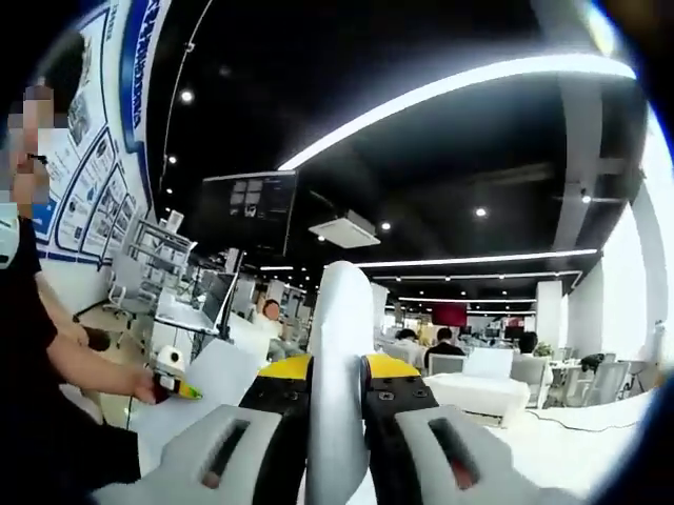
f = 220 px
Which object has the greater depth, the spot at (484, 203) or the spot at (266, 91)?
the spot at (484, 203)
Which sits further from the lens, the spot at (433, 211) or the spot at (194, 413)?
the spot at (433, 211)
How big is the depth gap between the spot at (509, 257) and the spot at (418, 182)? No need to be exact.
48 cm
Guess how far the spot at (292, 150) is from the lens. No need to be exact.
258 cm
